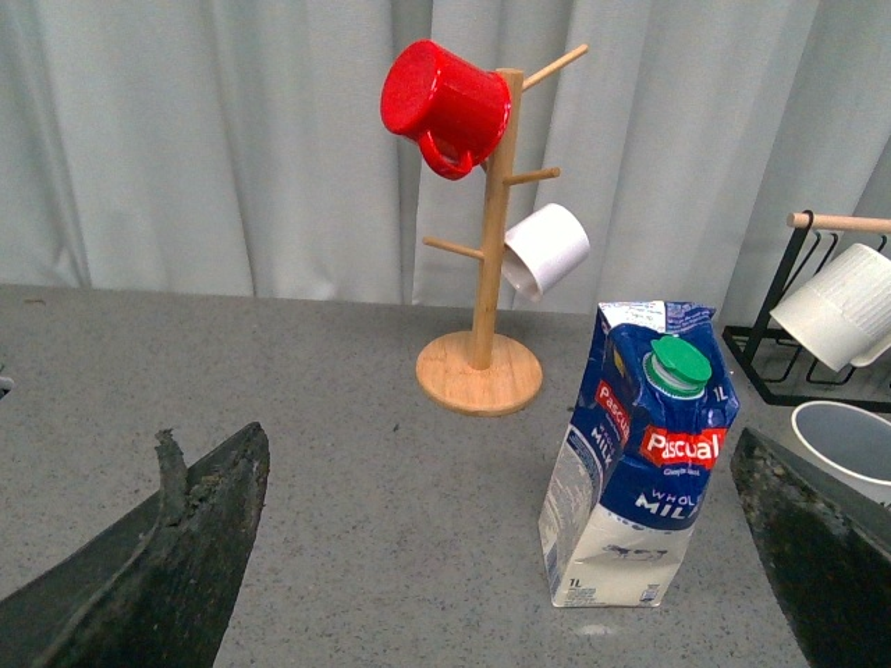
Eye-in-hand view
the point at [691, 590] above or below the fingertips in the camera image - below
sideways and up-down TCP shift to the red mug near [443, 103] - left: 0.4 inches, then up: 0.8 inches
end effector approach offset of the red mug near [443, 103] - 12.7 inches
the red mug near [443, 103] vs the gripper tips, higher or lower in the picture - higher
